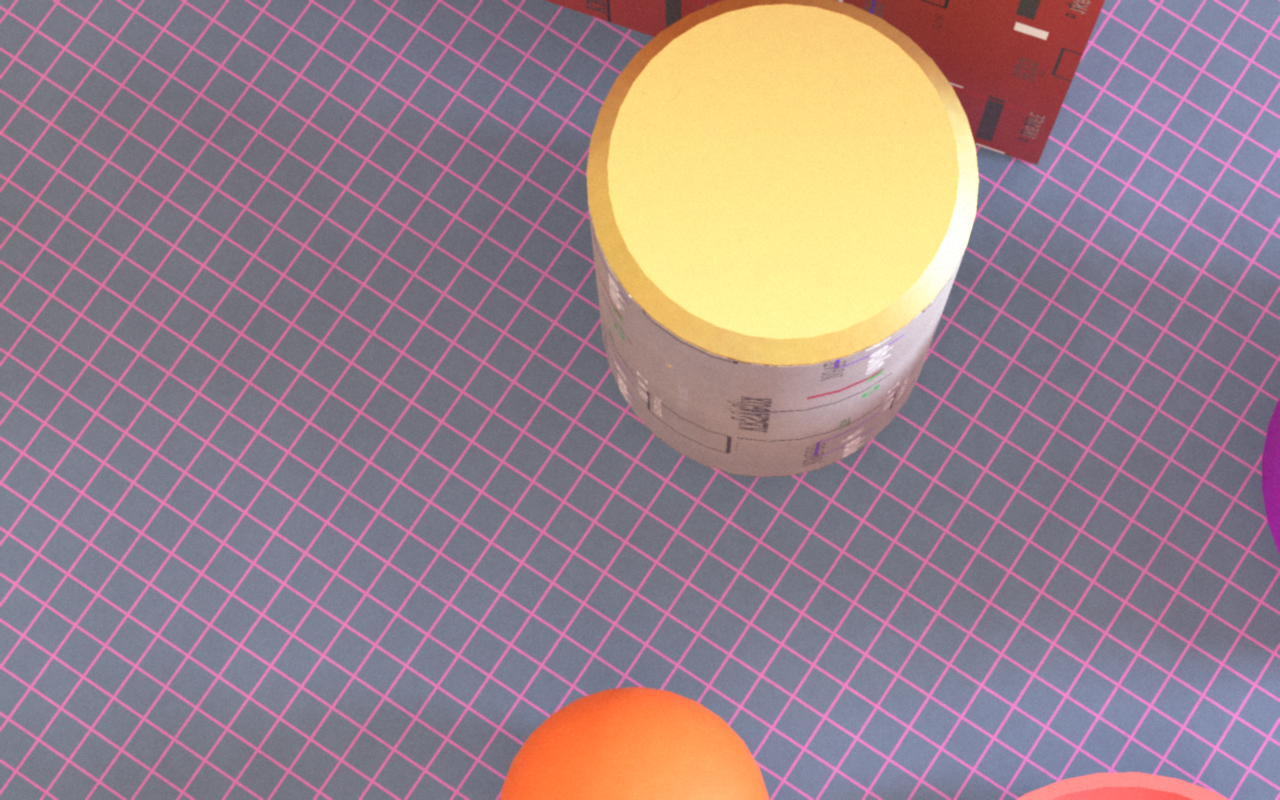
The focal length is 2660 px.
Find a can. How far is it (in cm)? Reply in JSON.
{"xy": [776, 229], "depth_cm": 49.6}
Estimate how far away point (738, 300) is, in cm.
49.3
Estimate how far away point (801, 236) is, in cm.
49.6
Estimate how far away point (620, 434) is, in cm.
60.0
